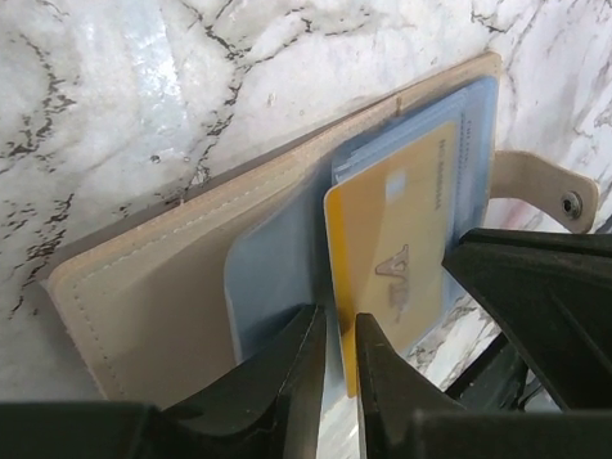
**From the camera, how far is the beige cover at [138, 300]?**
10.3cm

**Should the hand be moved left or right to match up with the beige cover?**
left

